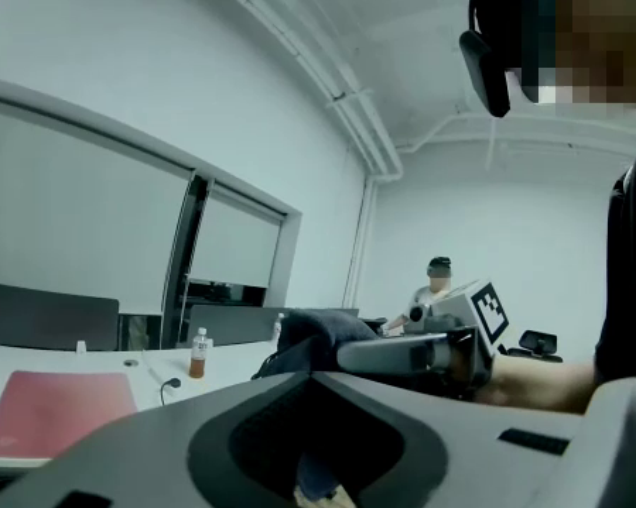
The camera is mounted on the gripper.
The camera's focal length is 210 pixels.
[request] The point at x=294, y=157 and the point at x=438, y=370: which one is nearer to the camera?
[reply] the point at x=438, y=370
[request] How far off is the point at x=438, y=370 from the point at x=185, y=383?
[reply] 87 centimeters
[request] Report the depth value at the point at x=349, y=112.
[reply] 173 centimeters
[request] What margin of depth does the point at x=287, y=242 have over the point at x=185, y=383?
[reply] 105 centimeters
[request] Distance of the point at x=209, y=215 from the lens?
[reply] 125 centimeters
